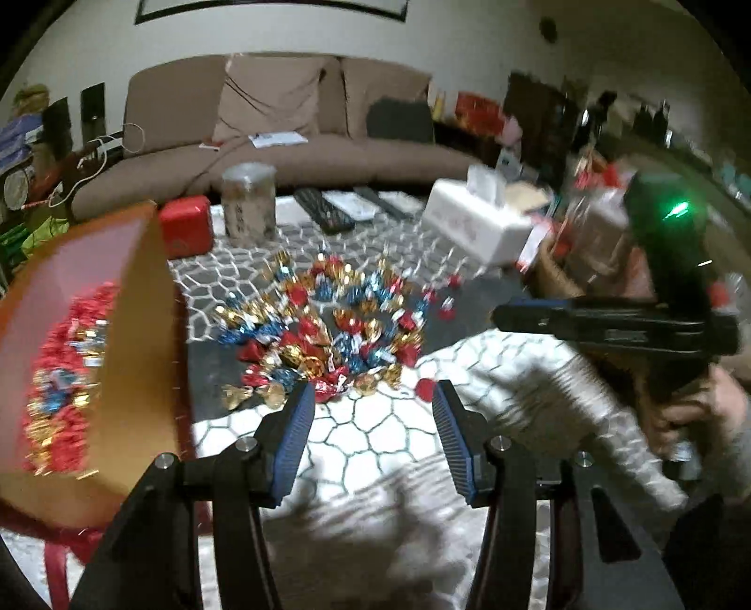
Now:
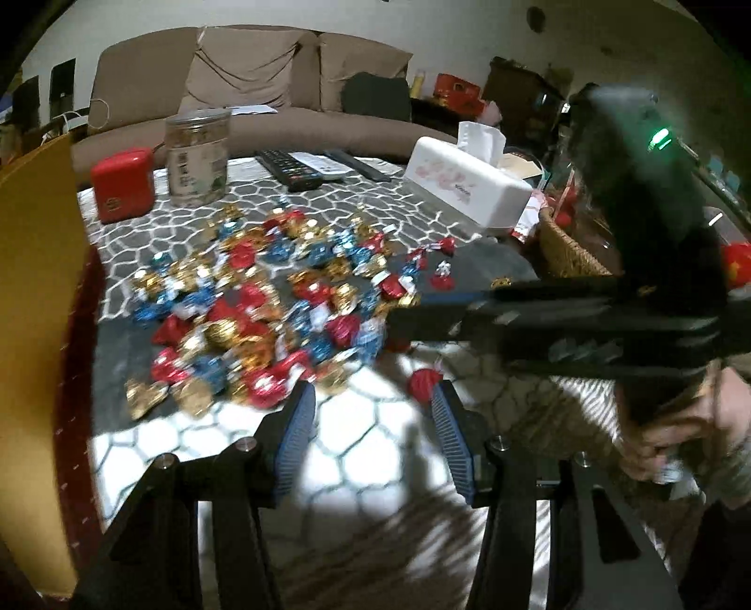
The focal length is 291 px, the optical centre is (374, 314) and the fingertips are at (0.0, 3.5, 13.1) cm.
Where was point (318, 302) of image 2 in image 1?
[355, 332]
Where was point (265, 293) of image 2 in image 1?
[318, 325]
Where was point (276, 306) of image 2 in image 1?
[326, 335]
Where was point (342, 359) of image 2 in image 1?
[373, 372]
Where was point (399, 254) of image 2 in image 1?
[415, 291]
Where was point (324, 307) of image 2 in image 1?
[359, 336]
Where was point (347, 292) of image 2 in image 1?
[374, 325]
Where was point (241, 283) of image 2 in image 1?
[298, 317]
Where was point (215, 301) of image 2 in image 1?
[283, 331]
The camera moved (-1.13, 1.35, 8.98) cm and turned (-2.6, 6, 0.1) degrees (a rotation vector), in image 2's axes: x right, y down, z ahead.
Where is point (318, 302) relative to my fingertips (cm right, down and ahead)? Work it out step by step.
Same point in image 1: (355, 332)
Lens distortion: small
Without the rotation = (355, 332) rotated by (2.6, -6, -0.1) degrees = (324, 319)
Parallax in y = 319 - 302 = 17 px
Pixels from centre = 319 - 314 = 5 px
Depth = (focal length * move down - pixels from centre * move ahead) / parallax = (291 * 1.35 - 5 * 8.98) / 17 = (392.85 - 44.9) / 17 = 347.95 / 17 = 20.5 cm
Right of the camera = (x - centre x) * depth / focal length = (318 - 374) * 20.5 / 291 = -3.9 cm
Down from the camera = (y - centre y) * depth / focal length = (302 - 314) * 20.5 / 291 = -0.8 cm
From the fingertips = (right, down, depth) - fingertips = (-3.9, -0.8, 20.5) - (0.0, 3.5, 13.1) = (-3.9, -4.3, 7.4) cm
Between the fingers? no
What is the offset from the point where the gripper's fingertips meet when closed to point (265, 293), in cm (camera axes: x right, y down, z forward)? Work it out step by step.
Same point in image 1: (318, 325)
Lens distortion: too large to triangulate
Estimated depth ≈ 19.6 cm
Right of the camera ≈ -7.7 cm
Down from the camera ≈ -1.5 cm
From the fingertips = (right, down, depth) - fingertips = (-7.7, -1.5, 19.6) - (0.0, 3.5, 13.1) = (-7.7, -5.0, 6.5) cm
Between the fingers? no
